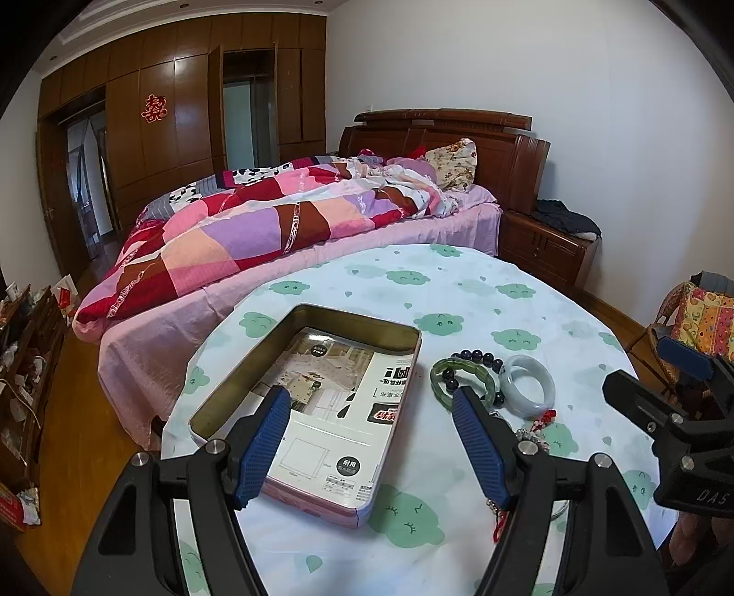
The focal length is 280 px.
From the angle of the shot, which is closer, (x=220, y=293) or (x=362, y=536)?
(x=362, y=536)

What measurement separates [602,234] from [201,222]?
200.2cm

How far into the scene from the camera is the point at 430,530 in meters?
0.158

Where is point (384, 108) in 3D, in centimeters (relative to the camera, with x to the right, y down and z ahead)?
(13.8, -195.6, 213.2)

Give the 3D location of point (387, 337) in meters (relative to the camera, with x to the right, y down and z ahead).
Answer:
(0.020, 0.023, 0.309)

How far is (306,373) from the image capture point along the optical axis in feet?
0.947

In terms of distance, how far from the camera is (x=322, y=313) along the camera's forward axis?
32.1 cm

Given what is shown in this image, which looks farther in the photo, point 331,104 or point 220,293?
point 331,104

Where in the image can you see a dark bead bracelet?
[477,355]

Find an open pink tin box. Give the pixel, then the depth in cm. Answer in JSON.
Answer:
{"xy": [320, 321], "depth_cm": 32.9}

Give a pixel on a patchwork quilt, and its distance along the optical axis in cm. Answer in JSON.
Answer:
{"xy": [257, 229], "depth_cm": 80.9}

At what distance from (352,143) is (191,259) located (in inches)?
90.41

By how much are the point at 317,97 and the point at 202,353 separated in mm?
3610

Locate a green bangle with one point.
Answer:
(464,374)

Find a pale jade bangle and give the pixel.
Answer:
(527,383)

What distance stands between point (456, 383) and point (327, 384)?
0.429ft

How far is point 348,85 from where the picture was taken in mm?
2338

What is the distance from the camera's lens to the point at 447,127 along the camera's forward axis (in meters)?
1.596

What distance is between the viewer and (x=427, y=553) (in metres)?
0.141

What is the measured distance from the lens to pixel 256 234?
802 mm

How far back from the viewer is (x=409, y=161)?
148.1cm

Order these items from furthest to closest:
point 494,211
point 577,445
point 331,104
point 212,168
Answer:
point 331,104, point 212,168, point 494,211, point 577,445
